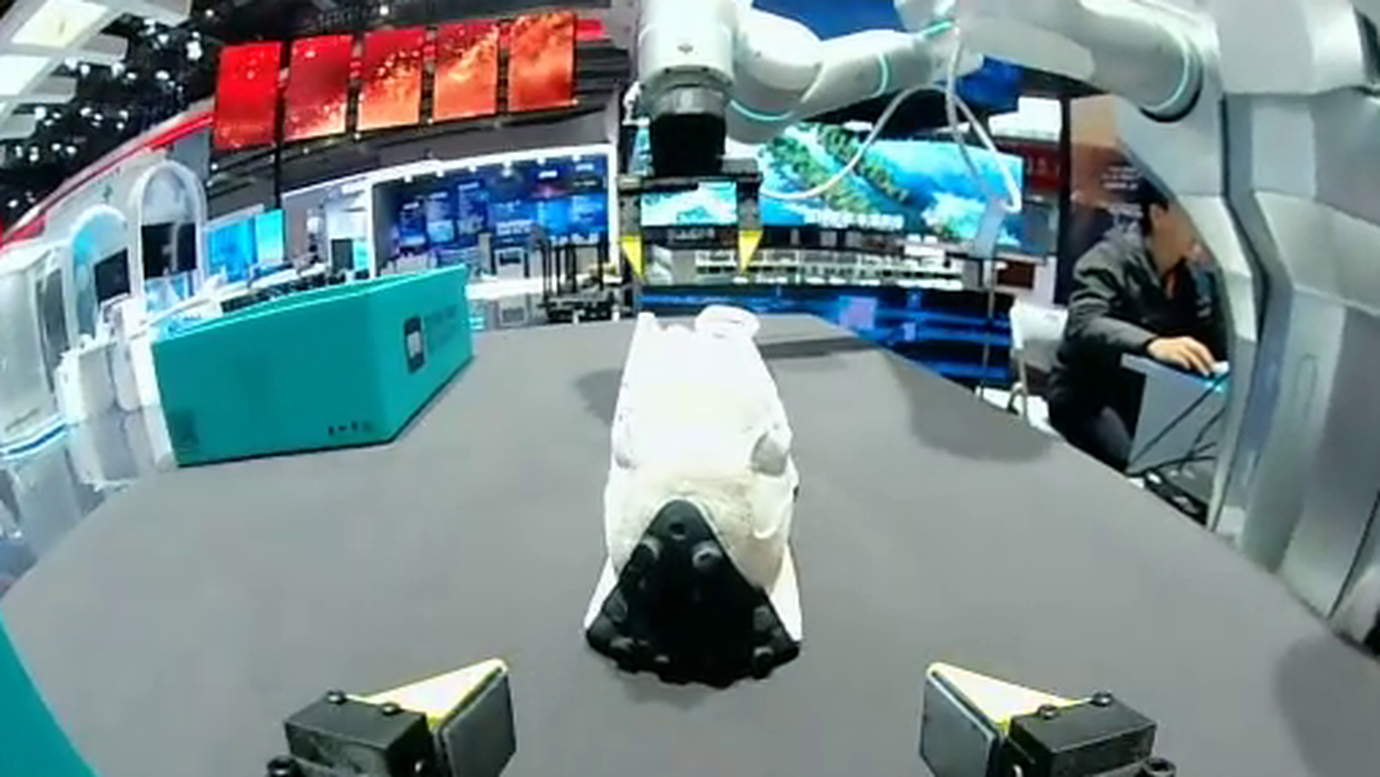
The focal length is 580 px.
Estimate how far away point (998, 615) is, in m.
0.252
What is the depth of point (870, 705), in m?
0.204
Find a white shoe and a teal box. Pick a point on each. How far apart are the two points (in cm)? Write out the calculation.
White shoe: pixel (699, 585), depth ≈ 19.3 cm
Teal box: pixel (324, 368), depth ≈ 40.9 cm
Difference in the image plane ≈ 38.4 cm
Depth difference = 40.9 - 19.3 = 21.6 cm
Total distance = √(difference in the image plane² + depth difference²) = √(38.4² + 21.6²) = 44.1 cm
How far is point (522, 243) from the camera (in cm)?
508.6
